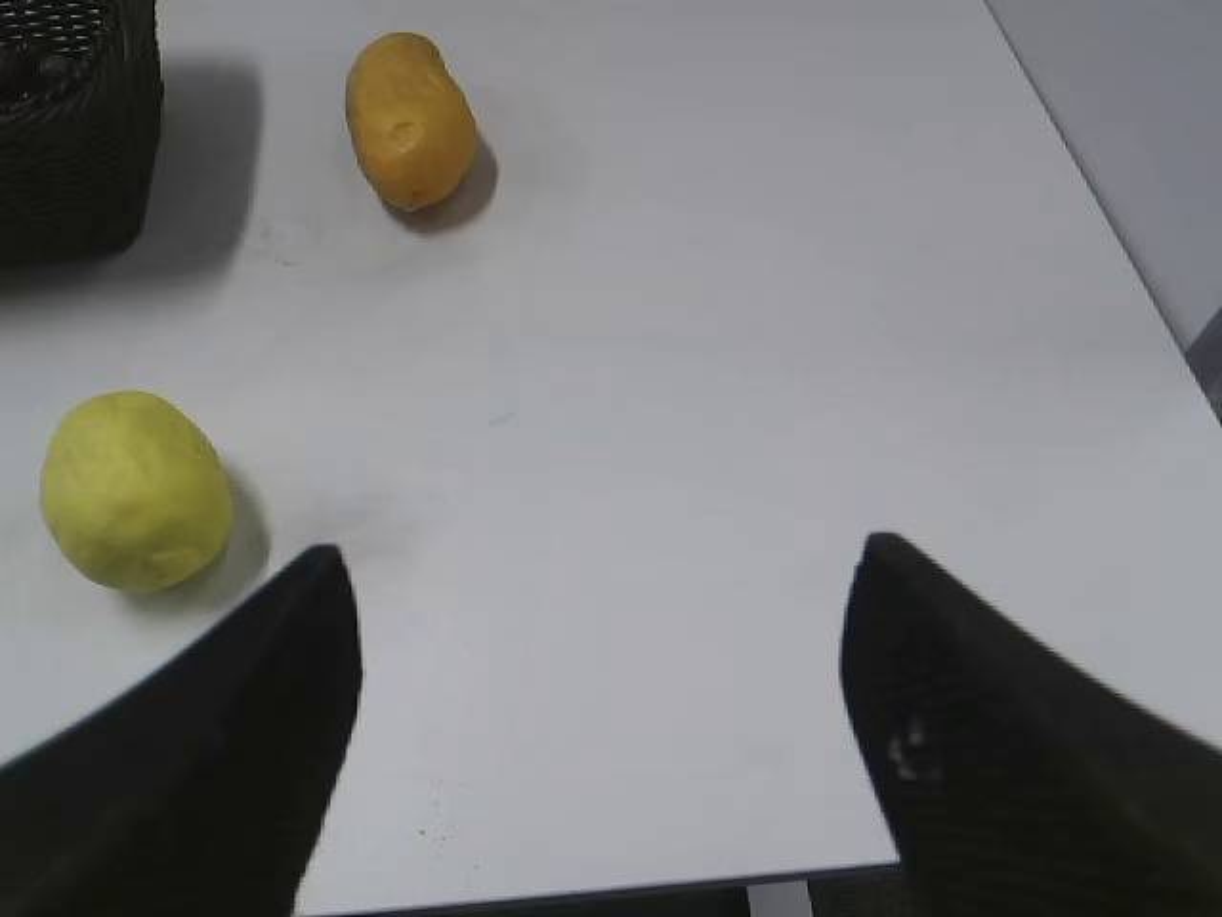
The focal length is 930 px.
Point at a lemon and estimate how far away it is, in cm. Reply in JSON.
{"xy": [134, 490], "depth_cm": 31.2}
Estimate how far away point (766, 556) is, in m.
0.342
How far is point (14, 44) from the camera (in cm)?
48.0
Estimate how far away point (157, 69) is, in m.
0.464
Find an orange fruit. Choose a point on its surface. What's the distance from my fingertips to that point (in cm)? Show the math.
Where the fingertips would meet: at (606, 620), depth: about 12.1 cm
Orange fruit: at (411, 121), depth: about 40.9 cm
Ahead = object depth - fingertip depth = 40.9 - 12.1 = 28.8 cm
Right of the fingertips: about -8.7 cm
Down from the fingertips: about -15.7 cm
Total distance = sqrt(ahead^2 + right^2 + down^2) = sqrt(28.8^2 + (-8.7)^2 + (-15.7)^2) = 33.9 cm
